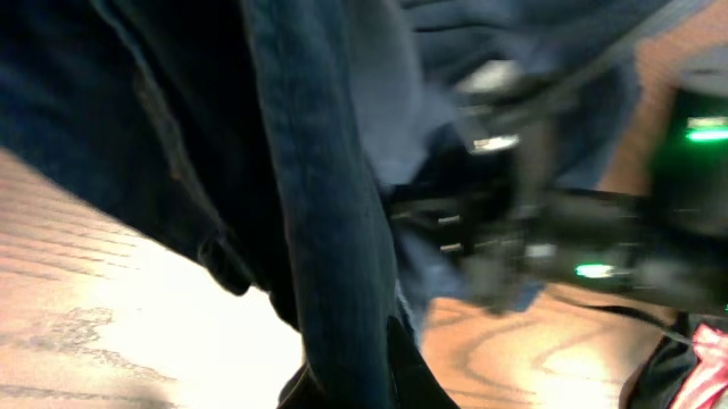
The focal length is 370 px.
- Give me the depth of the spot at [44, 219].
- 21.8 centimeters.
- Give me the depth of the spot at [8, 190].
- 21.0 centimeters.
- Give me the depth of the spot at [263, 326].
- 27.3 centimeters.
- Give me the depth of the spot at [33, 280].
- 22.1 centimeters.
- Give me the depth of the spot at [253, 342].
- 27.2 centimeters.
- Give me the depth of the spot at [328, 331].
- 7.3 centimeters.
